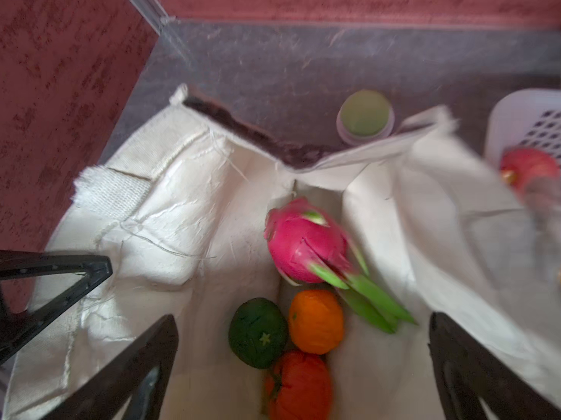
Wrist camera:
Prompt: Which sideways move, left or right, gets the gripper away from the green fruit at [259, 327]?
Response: right

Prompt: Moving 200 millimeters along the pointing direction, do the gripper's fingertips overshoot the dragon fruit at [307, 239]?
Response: yes

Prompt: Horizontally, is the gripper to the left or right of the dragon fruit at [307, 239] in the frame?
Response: left

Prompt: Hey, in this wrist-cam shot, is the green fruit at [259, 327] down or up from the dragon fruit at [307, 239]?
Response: down

